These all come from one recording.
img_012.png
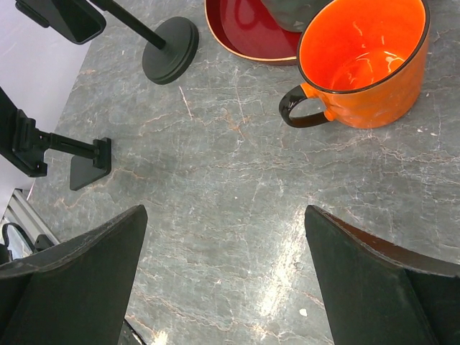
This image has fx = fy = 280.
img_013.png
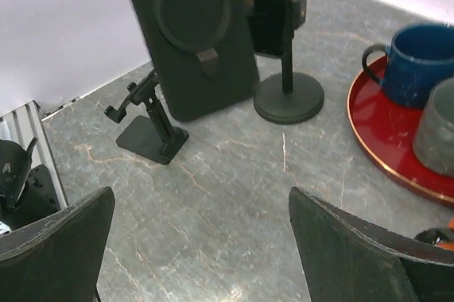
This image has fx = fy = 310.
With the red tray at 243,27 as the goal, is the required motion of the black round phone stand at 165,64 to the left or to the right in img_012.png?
right
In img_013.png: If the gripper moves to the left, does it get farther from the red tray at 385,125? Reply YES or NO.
YES
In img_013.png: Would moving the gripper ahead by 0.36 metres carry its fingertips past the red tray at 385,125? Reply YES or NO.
YES
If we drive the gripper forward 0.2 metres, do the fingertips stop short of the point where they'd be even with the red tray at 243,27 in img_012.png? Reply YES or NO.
YES
